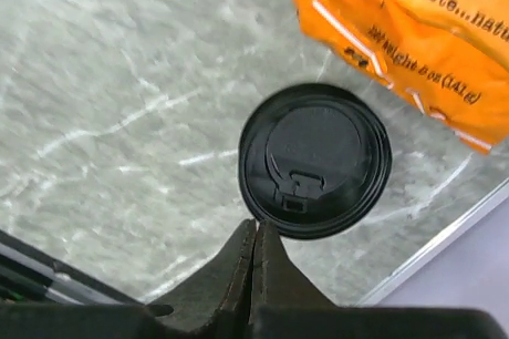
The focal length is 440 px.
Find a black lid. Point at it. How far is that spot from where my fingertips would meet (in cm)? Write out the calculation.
Where the fingertips would meet: pixel (257, 231), depth ~ 14.9 cm
Black lid: pixel (314, 161), depth ~ 27.0 cm
Forward = object depth - fingertip depth = 27.0 - 14.9 = 12.1 cm
Right of the fingertips ~ 3.1 cm
Down from the fingertips ~ -2.8 cm
Straight-line distance = sqrt(forward**2 + right**2 + down**2) = sqrt(12.1**2 + 3.1**2 + (-2.8)**2) = 12.8 cm
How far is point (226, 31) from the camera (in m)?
0.26
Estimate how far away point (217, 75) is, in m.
0.28
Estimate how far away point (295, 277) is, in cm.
9.4
